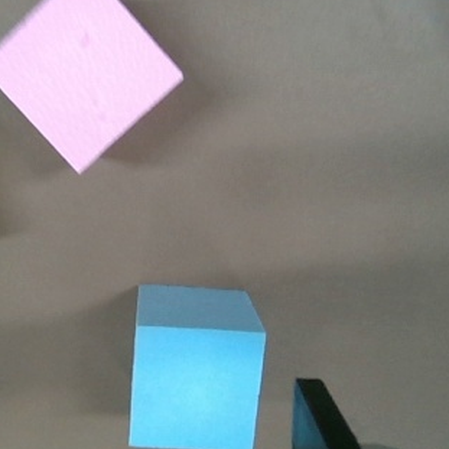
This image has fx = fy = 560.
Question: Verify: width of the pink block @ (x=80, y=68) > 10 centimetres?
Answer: no

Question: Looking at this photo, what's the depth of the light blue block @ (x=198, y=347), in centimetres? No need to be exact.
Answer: 25 centimetres

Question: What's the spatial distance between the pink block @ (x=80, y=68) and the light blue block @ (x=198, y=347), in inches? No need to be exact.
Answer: 5 inches

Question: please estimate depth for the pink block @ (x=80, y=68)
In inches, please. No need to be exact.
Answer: 9 inches

